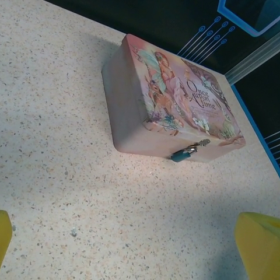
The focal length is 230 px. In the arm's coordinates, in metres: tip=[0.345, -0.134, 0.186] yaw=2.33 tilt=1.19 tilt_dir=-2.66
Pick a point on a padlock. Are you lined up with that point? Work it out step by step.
Padlock: pixel (183, 154)
Going straight down, the gripper lands at: (18, 265)
Error right in the image ≈ 0.211 m
Error up in the image ≈ 0.176 m
Image right, in the arm's axes = (cos(yaw), sin(yaw)) = (cos(2.33), sin(2.33)) = (-0.688, 0.725)
Image up, in the arm's axes = (-sin(yaw), cos(yaw)) = (-0.725, -0.688)
Move = error right · image right + error up · image up = 0.211 · (-0.688, 0.725) + 0.176 · (-0.725, -0.688) = (-0.273, 0.032) m
New position = tip + move = (0.345, -0.134) + (-0.273, 0.032) = (0.072, -0.102) m
Distance to move = √((-0.273)² + 0.032²) = 0.275 m
Lined up (within 0.02 m)? 0.275 ≥ 0.02, so no
